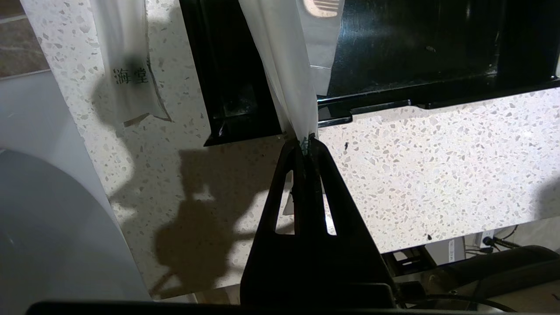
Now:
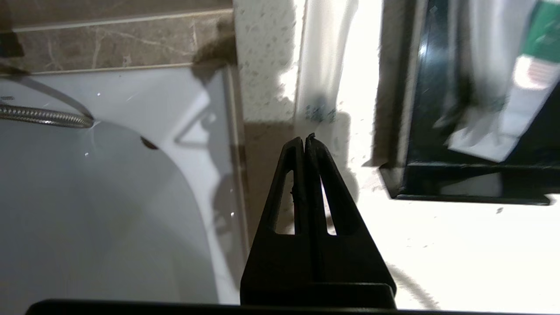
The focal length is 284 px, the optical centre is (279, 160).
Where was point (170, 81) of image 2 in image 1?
[43, 88]
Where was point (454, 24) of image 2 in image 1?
out of view
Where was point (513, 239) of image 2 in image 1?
[366, 171]
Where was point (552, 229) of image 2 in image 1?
[395, 154]
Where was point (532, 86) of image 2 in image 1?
[324, 15]
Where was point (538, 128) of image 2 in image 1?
[346, 56]
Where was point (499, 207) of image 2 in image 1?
[344, 142]
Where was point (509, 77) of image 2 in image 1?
[301, 8]
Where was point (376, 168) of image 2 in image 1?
hidden
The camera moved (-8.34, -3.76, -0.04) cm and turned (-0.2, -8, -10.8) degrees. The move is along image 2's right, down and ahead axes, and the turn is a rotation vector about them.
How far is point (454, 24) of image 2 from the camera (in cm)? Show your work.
In image 1: out of view, so can't triangulate
Depth ~ 16.5 cm
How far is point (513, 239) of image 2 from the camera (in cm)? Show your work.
In image 1: (366, 171)
Lens distortion: small
Corrected for the turn = (366, 171) rotated by (0.2, 8, 10.8) degrees = (408, 191)
Shift in x = 408 - 513 = -105 px
Pixels from centre = 408 - 279 = 129 px
Depth = (focal length * move right - pixels from centre * move ahead) / shift = (284 * (-8.34) - 129 * (-0.04)) / (-105) = (-2368.56 - (-5.16)) / (-105) = -2363.4 / (-105) = 22.5 cm
